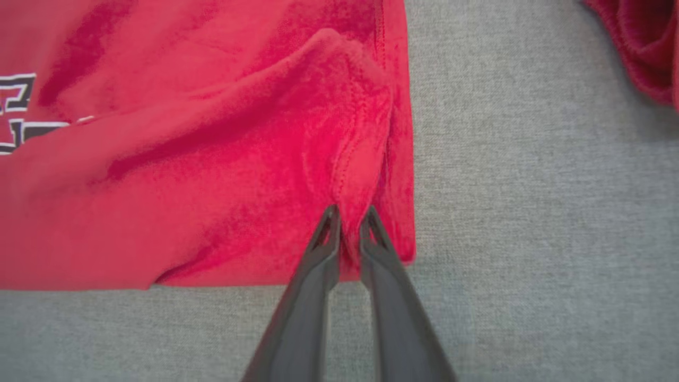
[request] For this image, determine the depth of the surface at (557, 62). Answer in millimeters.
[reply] Maybe 122 mm.
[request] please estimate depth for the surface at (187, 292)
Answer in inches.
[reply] Depth: 5.0 in.
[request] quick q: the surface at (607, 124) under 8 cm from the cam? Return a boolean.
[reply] False
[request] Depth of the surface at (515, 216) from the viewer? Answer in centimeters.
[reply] Roughly 11.3 cm from the viewpoint.
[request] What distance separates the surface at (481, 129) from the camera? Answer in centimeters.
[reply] 12.0 cm from the camera.
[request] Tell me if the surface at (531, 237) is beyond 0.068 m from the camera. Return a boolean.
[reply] True
